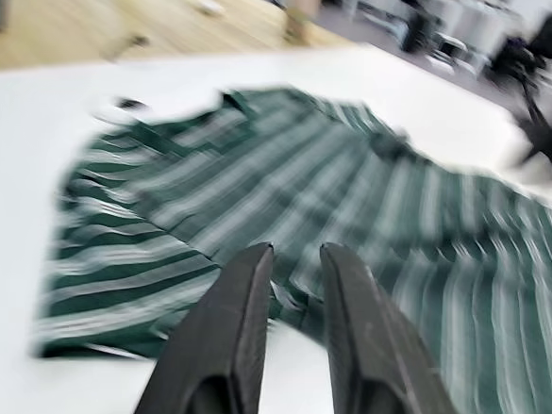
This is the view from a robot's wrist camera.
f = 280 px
(1) i need the depth for the spot at pixel x=350, y=168
In meters, please.
Solution: 0.336 meters
(2) The spot at pixel x=134, y=126 or the spot at pixel x=410, y=279, which one's closer?
Solution: the spot at pixel x=410, y=279
(3) How far back from the lens is the spot at pixel x=339, y=256 (meters)?
Solution: 0.079 meters
(4) How long would a straight line from the spot at pixel x=292, y=142 to the spot at pixel x=410, y=279 be (meters)?
Solution: 0.204 meters
(5) Say the depth of the spot at pixel x=304, y=137. In meters, please.
Solution: 0.365 meters
(6) Tell me the distance from the camera to the spot at pixel x=292, y=142. In meters, please.
Solution: 0.349 meters
